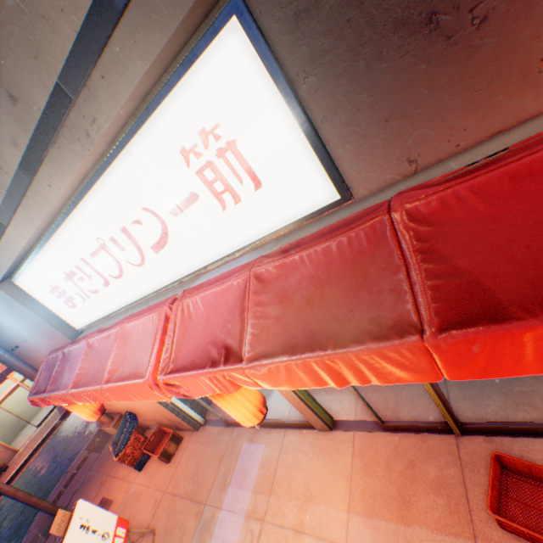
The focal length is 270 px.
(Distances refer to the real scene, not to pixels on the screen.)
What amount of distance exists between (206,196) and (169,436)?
6.84m

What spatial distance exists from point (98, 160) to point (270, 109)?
193cm

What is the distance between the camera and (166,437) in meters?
7.58

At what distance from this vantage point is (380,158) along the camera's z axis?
202 centimetres

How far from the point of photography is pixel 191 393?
8.89ft

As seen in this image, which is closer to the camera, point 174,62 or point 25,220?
point 174,62

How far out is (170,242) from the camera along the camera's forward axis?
3182 mm

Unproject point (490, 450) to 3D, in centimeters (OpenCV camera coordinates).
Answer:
(282, 231, 349)

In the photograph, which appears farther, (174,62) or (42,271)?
(42,271)

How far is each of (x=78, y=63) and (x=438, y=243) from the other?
8.92ft

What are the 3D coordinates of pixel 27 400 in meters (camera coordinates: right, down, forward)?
(-15.16, 8.04, 16.88)

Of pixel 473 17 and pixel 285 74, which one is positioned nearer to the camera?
pixel 473 17

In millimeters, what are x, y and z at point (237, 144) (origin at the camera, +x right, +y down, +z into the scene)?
(-273, -1035, 2215)

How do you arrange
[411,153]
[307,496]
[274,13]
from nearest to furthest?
[274,13] < [411,153] < [307,496]

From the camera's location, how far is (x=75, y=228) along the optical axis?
11.6ft

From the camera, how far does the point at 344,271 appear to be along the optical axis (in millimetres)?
1939

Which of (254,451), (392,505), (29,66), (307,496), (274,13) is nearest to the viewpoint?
(274,13)

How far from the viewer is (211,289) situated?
2.81 m

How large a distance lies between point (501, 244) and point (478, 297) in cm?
31

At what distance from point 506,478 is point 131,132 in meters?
5.53

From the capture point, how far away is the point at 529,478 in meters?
3.10

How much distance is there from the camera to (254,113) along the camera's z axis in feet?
6.65

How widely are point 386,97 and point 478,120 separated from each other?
23.2 inches
